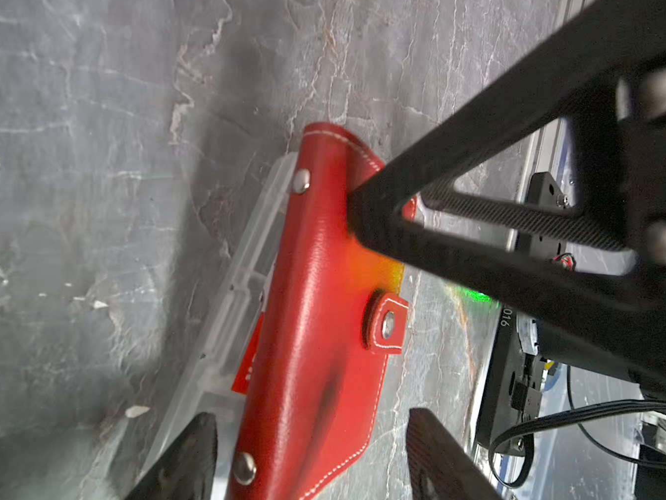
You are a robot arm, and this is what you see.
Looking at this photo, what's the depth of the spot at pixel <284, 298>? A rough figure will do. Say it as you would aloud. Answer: four inches
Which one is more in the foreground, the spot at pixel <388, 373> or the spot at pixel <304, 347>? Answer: the spot at pixel <304, 347>
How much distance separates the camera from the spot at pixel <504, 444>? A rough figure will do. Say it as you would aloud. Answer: nine inches
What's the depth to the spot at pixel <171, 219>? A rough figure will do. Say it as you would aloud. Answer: four inches
